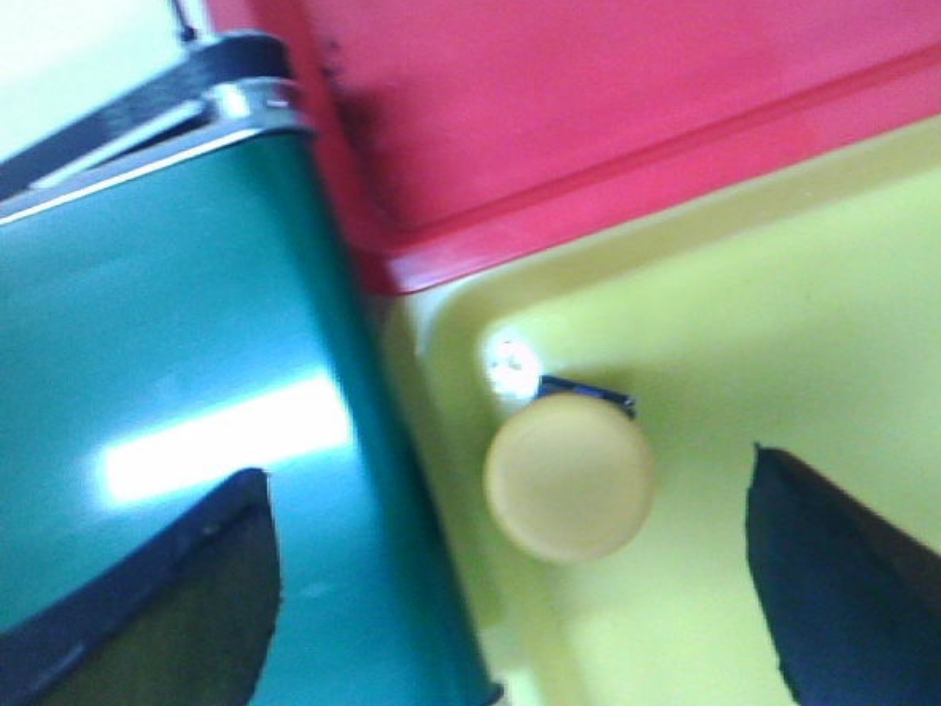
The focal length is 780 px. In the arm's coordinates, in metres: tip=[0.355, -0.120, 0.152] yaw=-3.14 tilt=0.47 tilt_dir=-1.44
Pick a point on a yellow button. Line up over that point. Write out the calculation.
Yellow button: pixel (568, 479)
Going straight down, the gripper lands at: (538, 477)
Error right in the picture: about 0.007 m
Error up in the picture: about -0.001 m
Picture right, in the arm's axes = (cos(yaw), sin(yaw)) = (cos(-3.14), sin(-3.14)) = (-1.000, -0.002)
Picture up, in the arm's axes = (-sin(yaw), cos(yaw)) = (0.002, -1.000)
Move = error right * picture right + error up * picture up = 0.007 * (-1.000, -0.002) + (-0.001) * (0.002, -1.000) = (-0.007, 0.001) m
Goal = tip + move = (0.355, -0.120) + (-0.007, 0.001) = (0.348, -0.119) m
Distance to move = sqrt((-0.007)^2 + 0.001^2) = 0.007 m
Lined up before the move (within 0.02 m)? 0.007 < 0.02, so yes
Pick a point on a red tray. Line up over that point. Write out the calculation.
Red tray: pixel (636, 72)
Going straight down, the gripper lands at: (538, 477)
Error right in the picture: about 0.031 m
Error up in the picture: about 0.119 m
Picture right, in the arm's axes = (cos(yaw), sin(yaw)) = (cos(-3.14), sin(-3.14)) = (-1.000, -0.002)
Picture up, in the arm's axes = (-sin(yaw), cos(yaw)) = (0.002, -1.000)
Move = error right * picture right + error up * picture up = 0.031 * (-1.000, -0.002) + 0.119 * (0.002, -1.000) = (-0.031, -0.119) m
Goal = tip + move = (0.355, -0.120) + (-0.031, -0.119) = (0.324, -0.239) m
Distance to move = sqrt((-0.031)^2 + (-0.119)^2) = 0.123 m
Lined up before the move (within 0.02 m)? 0.123 >= 0.02, so no
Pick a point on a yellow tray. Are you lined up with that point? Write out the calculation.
Yellow tray: pixel (827, 309)
Going straight down, the gripper lands at: (538, 477)
Error right in the picture: about 0.088 m
Error up in the picture: about 0.043 m
Picture right, in the arm's axes = (cos(yaw), sin(yaw)) = (cos(-3.14), sin(-3.14)) = (-1.000, -0.002)
Picture up, in the arm's axes = (-sin(yaw), cos(yaw)) = (0.002, -1.000)
Move = error right * picture right + error up * picture up = 0.088 * (-1.000, -0.002) + 0.043 * (0.002, -1.000) = (-0.088, -0.043) m
Goal = tip + move = (0.355, -0.120) + (-0.088, -0.043) = (0.267, -0.163) m
Distance to move = sqrt((-0.088)^2 + (-0.043)^2) = 0.098 m
Lined up (within 0.02 m)? 0.098 >= 0.02, so no
